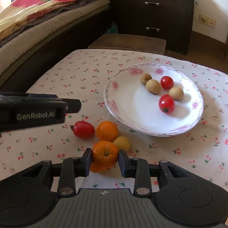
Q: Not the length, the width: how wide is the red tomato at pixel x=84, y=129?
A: 0.033 m
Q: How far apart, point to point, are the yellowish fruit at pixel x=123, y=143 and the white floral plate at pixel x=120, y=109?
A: 0.070 m
